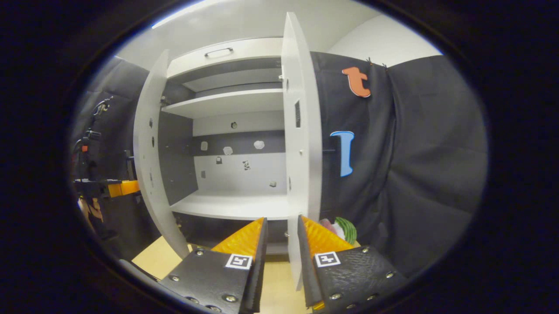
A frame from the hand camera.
Along the camera's depth axis, how much farther is point (324, 62) than point (205, 100)?
A) 27 centimetres
B) 18 centimetres
C) 41 centimetres
D) 61 centimetres
Answer: A)
From this vantage point, how far off is point (314, 165)?
A) 8 centimetres
B) 14 centimetres
Answer: B)
Depth reading at point (186, 236)?
A) 22 centimetres
B) 48 centimetres
Answer: B)
Estimate the distance between the camera and point (295, 66).
A) 16 centimetres
B) 26 centimetres
Answer: A)
Can you estimate how far point (237, 93) is from point (383, 189)?
A) 74 centimetres
B) 45 centimetres
C) 122 centimetres
Answer: C)
Point (383, 189) and point (237, 93): which one is nearer to the camera?
A) point (237, 93)
B) point (383, 189)
Answer: A)
